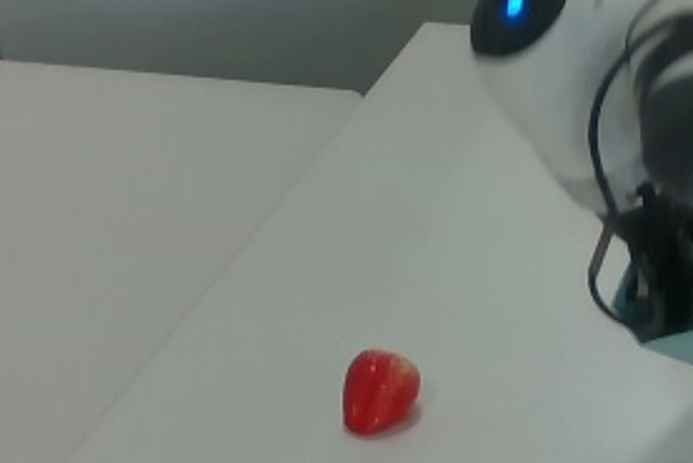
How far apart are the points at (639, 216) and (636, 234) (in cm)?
2.3
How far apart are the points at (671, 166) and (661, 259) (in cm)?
22.2
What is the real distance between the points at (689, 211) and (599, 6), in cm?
21.0
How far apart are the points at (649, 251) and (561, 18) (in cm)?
24.3
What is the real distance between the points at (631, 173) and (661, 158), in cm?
11.4
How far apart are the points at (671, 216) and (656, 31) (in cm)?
18.6
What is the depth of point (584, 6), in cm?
86.0
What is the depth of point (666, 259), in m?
1.07
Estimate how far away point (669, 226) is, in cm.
102.9
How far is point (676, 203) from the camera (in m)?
1.02
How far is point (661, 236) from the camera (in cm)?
103.7
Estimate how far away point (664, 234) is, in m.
1.03
